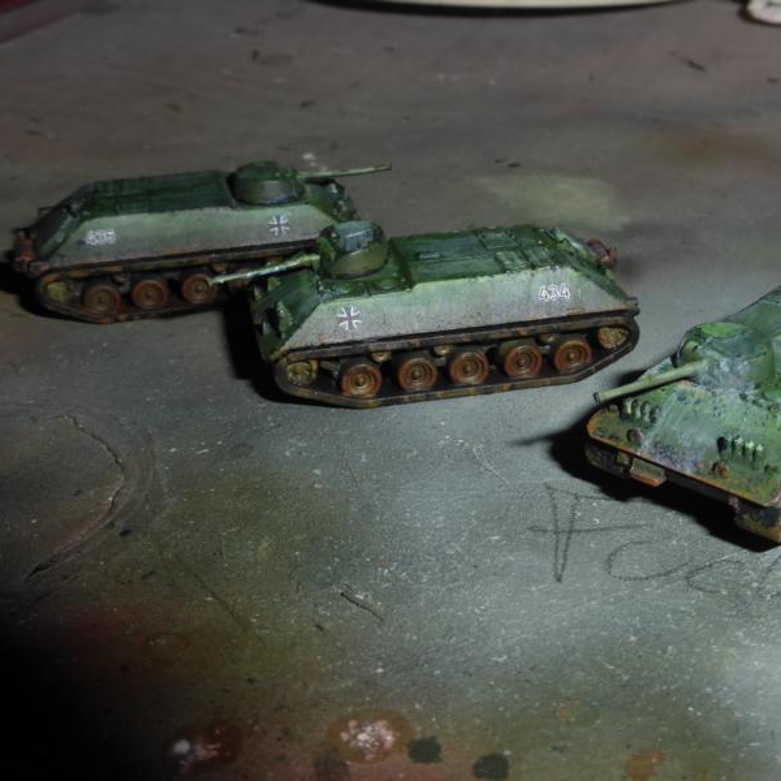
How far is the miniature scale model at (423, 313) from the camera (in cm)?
20.0
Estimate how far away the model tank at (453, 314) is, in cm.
20.0
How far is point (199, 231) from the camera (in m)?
0.224
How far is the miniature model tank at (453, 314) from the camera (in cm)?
20.0
